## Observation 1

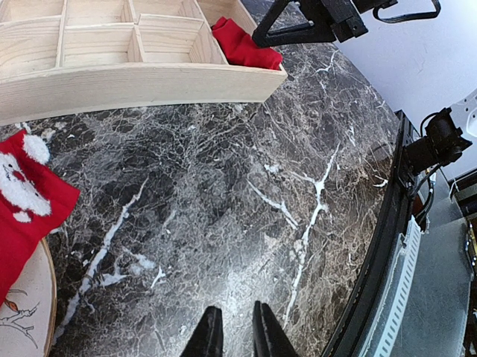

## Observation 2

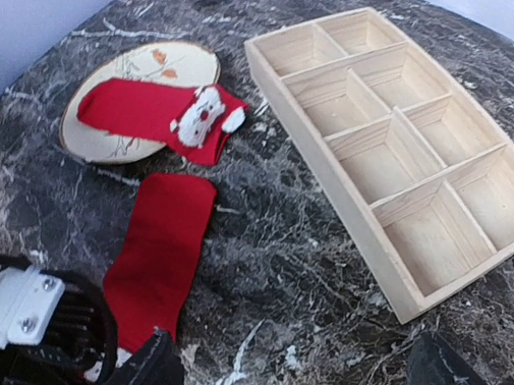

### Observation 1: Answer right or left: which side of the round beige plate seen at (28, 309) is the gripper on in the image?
right

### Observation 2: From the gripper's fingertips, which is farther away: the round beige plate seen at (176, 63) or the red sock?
the round beige plate

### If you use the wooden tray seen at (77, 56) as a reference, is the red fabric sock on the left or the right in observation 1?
right

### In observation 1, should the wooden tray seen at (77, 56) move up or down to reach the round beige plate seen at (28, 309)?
down

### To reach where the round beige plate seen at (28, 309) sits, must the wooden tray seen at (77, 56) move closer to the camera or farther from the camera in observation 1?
closer

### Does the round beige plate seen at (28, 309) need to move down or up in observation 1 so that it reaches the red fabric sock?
up

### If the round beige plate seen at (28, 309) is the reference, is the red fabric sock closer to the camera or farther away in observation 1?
farther

